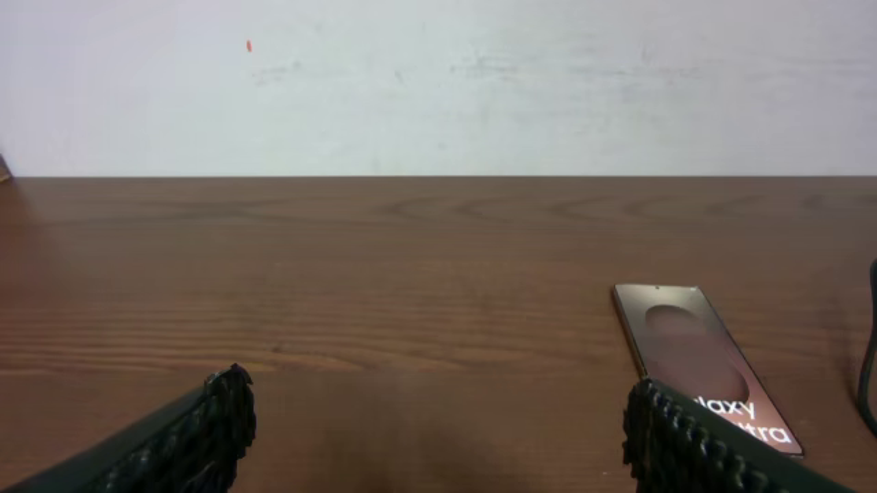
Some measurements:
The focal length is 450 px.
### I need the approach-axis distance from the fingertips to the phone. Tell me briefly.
191 mm forward.

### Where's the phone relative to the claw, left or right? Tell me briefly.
Confirmed: right.

